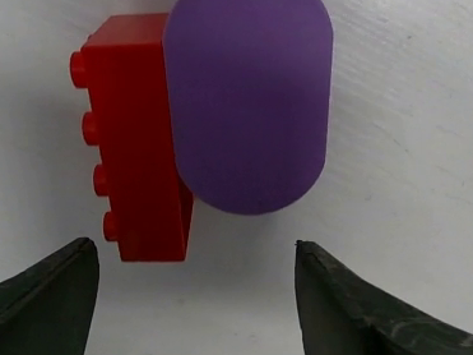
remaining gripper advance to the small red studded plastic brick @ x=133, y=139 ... 1.0 centimetres
